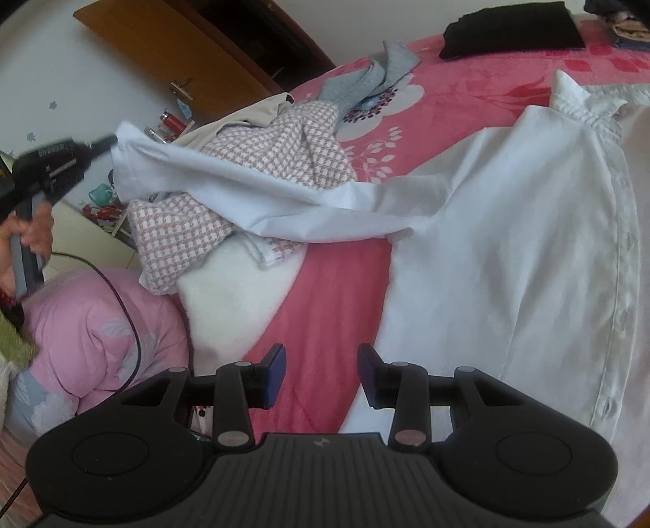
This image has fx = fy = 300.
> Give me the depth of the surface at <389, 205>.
about 0.304 meters
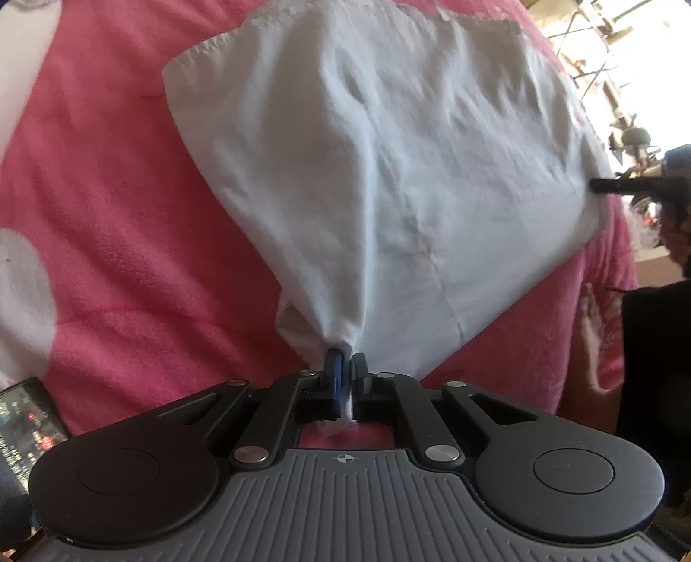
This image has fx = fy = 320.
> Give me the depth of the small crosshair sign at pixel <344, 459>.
about 0.057 meters
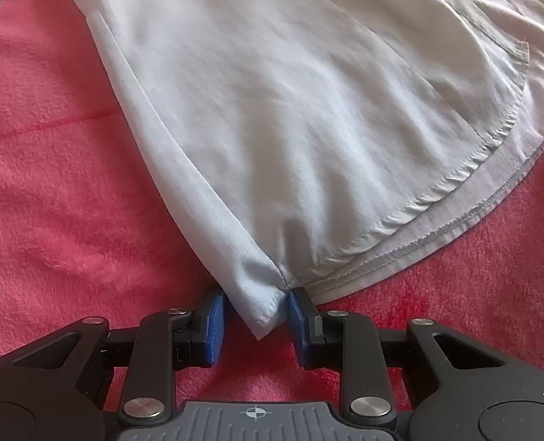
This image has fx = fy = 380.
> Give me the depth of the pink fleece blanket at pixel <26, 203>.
about 0.121 meters
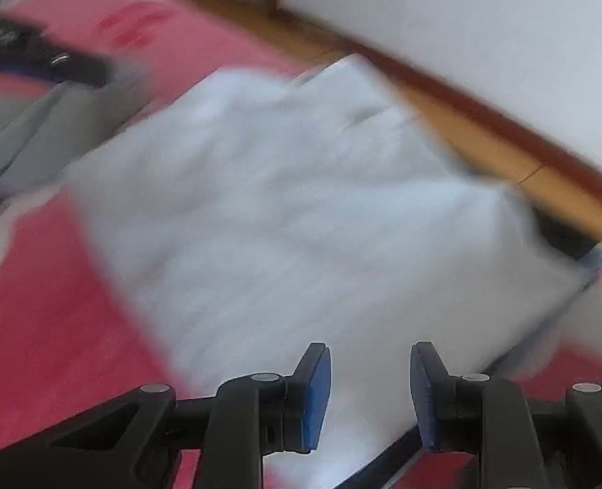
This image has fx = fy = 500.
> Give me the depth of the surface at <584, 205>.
about 1.065 meters
